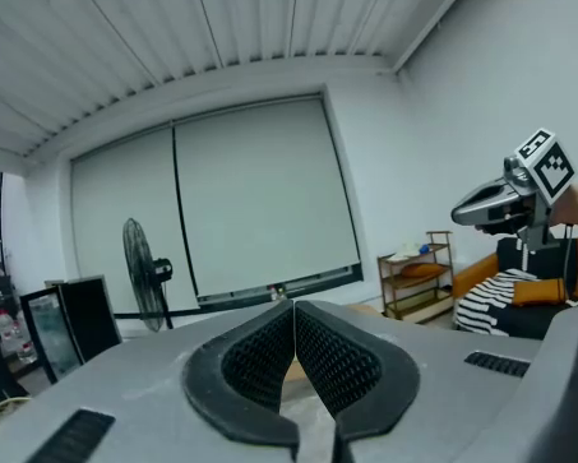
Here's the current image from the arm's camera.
Compute the depth of point (274, 61) in camera coordinates. In centimeters, please.
154
Next: point (144, 171) or point (132, 70), which is closer to the camera?
point (132, 70)
how far away is point (274, 61) from point (274, 59)
In centimeters, please.
4
For this image, determine the depth of point (308, 115). In centimeters, please.
189
Checking: how far is point (337, 59) from my camera right now, in centimeters?
158
How much distance lies between point (416, 255) and point (132, 70), point to point, in centimeters?
313
